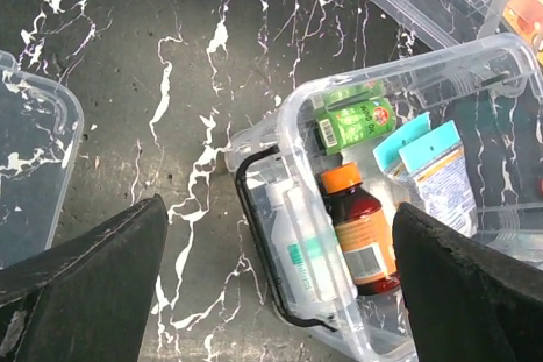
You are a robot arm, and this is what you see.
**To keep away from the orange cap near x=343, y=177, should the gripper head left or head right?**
Left

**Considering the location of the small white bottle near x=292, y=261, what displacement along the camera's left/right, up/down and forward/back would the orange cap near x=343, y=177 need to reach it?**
Left 3.9 cm, down 5.7 cm, back 2.8 cm

